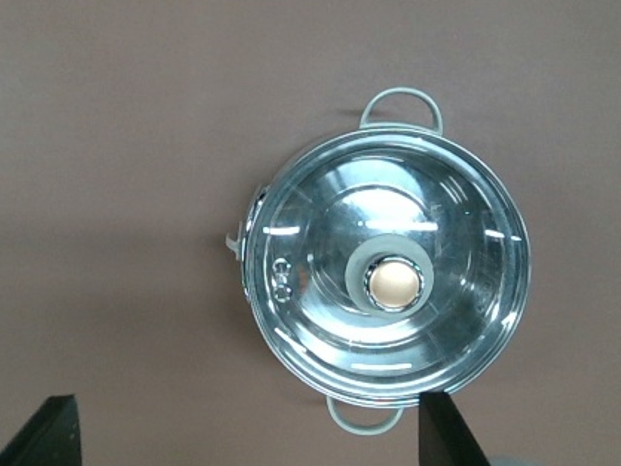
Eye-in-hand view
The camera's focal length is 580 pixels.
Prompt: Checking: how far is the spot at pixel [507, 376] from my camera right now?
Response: 0.642 m

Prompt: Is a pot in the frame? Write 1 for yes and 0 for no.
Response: 1

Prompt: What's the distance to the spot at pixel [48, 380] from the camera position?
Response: 0.645 m

